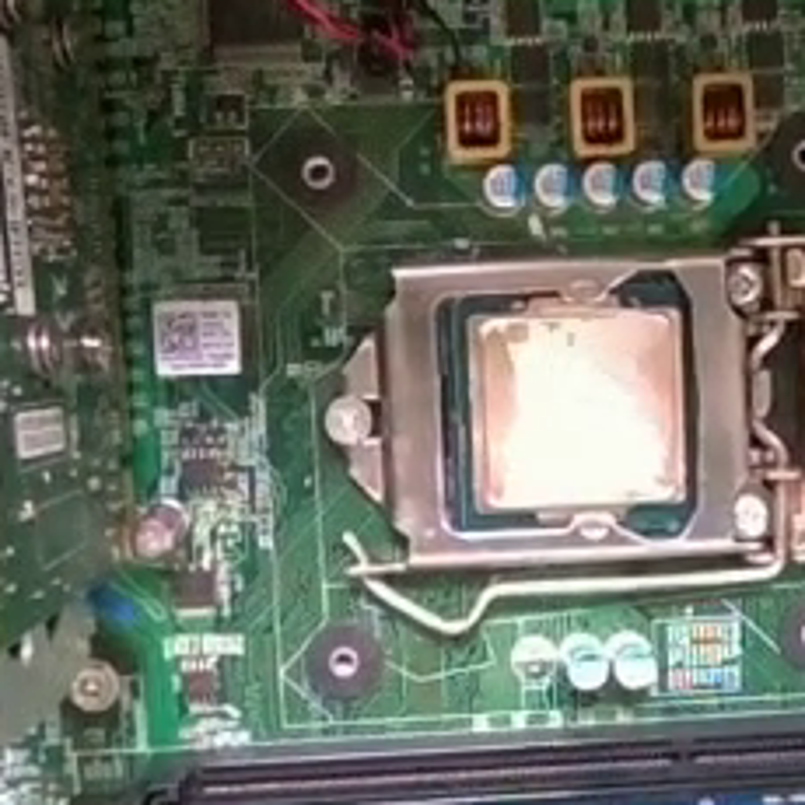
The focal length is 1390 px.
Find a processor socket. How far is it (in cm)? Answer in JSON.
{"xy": [544, 414], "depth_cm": 20.9}
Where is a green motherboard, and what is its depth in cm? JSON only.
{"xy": [505, 145], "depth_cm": 20.3}
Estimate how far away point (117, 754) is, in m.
0.22
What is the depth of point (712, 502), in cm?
21.3
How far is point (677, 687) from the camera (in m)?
0.22
